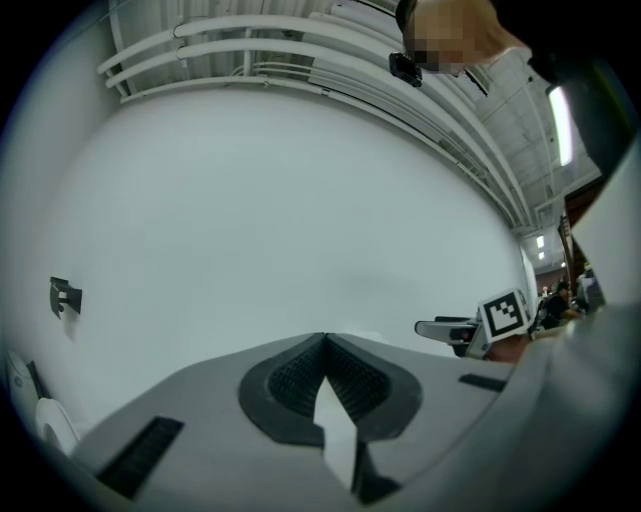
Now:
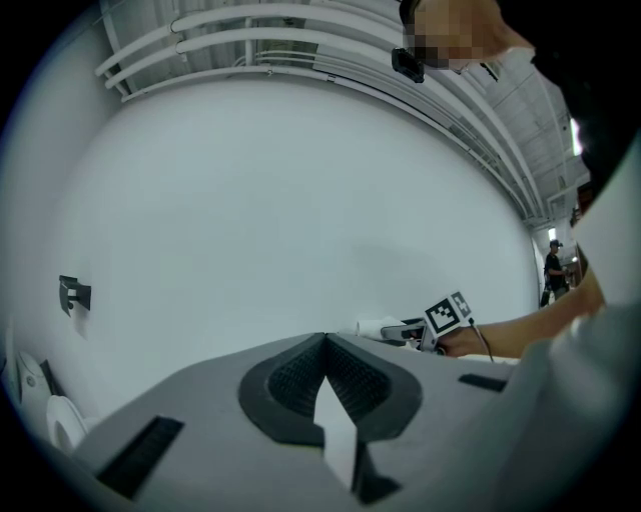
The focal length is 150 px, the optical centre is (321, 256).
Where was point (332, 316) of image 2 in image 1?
[317, 327]
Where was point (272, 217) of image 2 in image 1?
[262, 230]
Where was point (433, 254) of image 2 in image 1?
[418, 266]
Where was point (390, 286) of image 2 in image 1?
[374, 298]
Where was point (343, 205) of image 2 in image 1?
[330, 220]
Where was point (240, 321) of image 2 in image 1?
[229, 331]
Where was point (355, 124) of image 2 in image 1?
[345, 139]
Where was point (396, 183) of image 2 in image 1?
[383, 197]
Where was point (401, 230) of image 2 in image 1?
[386, 243]
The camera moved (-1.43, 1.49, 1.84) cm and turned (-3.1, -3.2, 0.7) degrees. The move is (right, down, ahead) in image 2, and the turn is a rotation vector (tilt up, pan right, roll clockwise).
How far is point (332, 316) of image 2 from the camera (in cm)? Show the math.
Same point in image 1: (317, 327)
Lens distortion: small
Without the rotation = (317, 327) rotated by (3.1, 3.2, -0.7) degrees = (326, 317)
Parallax in x = 326 - 332 = -6 px, too small to triangulate
Depth by eye: about 38.8 cm
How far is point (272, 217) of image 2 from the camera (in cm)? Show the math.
Same point in image 1: (262, 230)
Lens distortion: small
Without the rotation = (262, 230) rotated by (3.1, 3.2, -0.7) degrees = (271, 223)
Parallax in y = 223 - 217 = 6 px, too small to triangulate
Depth by eye: about 41.6 cm
